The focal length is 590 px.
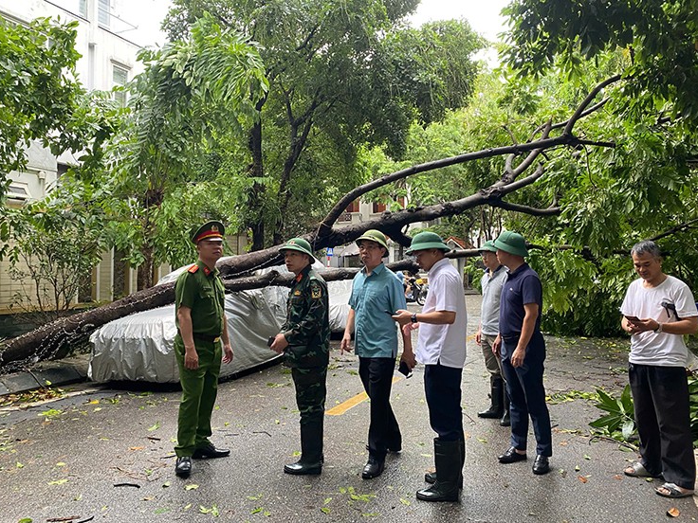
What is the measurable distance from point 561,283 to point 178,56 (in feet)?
18.7

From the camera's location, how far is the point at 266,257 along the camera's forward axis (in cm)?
859

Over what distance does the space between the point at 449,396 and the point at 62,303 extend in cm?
1028

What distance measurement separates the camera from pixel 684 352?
167 inches

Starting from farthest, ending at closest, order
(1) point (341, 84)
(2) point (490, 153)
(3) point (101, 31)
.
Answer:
(3) point (101, 31) > (1) point (341, 84) > (2) point (490, 153)

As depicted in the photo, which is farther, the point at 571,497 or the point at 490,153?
the point at 490,153

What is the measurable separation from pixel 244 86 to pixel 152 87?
1.64 m

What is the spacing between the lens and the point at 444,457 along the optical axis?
13.3ft

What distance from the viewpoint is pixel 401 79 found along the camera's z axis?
43.5 feet

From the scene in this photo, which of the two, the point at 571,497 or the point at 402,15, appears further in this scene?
the point at 402,15

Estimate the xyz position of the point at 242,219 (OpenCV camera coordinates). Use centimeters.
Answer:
(-245, -97, 1362)

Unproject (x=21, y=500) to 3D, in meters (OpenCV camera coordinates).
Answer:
(-2.25, 1.65, 4.07)

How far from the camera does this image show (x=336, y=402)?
282 inches

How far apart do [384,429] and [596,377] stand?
570cm

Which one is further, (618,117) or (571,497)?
(618,117)

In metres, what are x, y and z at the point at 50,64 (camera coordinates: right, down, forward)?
(-3.82, -2.52, 7.58)

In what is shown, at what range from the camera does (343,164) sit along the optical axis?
15.1 metres

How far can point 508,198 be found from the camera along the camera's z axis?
35.1 ft

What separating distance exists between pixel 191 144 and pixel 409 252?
15.6 feet

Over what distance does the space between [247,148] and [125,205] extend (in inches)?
206

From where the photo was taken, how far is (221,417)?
638 cm

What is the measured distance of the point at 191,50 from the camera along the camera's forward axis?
756 centimetres

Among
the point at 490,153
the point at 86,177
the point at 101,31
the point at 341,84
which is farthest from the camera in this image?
the point at 101,31
